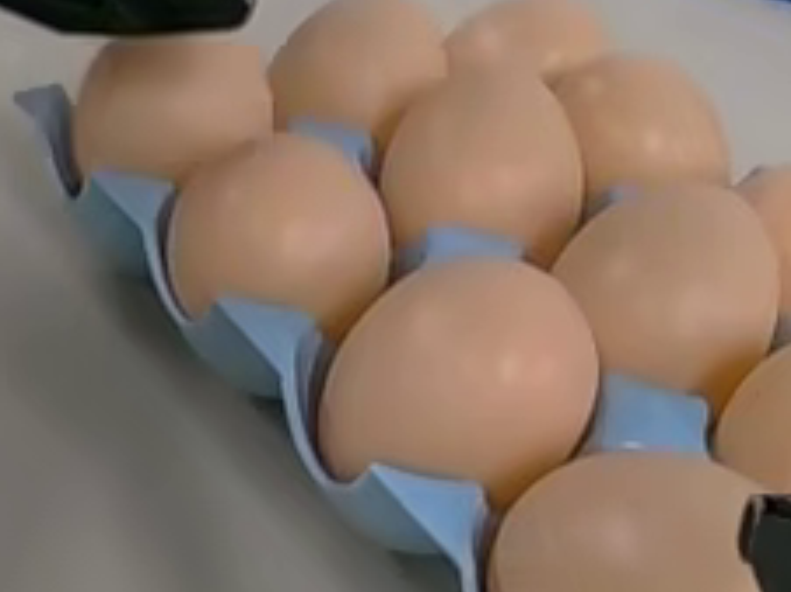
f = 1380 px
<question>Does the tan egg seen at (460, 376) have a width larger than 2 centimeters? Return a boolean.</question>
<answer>true</answer>
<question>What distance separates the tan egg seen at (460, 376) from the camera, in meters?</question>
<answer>~0.219 meters</answer>
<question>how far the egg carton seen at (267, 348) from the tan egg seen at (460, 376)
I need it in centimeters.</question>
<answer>~3.4 centimeters</answer>
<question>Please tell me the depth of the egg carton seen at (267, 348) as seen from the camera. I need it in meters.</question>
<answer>~0.234 meters</answer>
